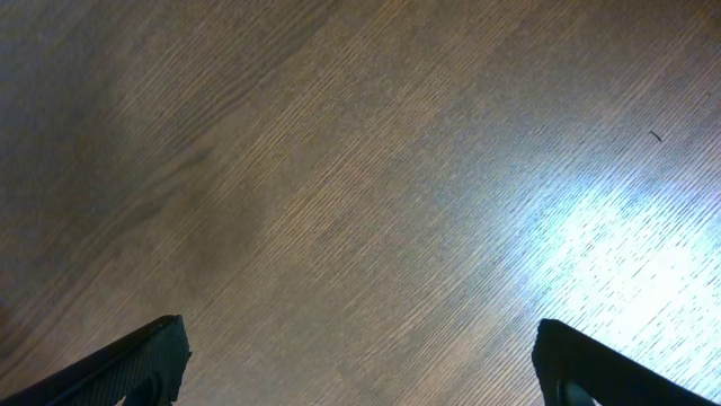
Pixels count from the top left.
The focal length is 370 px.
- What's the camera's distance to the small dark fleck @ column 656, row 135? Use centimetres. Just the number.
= 24.6
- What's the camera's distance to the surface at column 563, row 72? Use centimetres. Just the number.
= 24.8
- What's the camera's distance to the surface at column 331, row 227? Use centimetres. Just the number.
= 25.8
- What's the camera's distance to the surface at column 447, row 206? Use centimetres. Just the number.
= 25.4
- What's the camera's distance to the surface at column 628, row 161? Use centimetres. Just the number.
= 24.8
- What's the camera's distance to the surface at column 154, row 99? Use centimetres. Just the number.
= 26.1
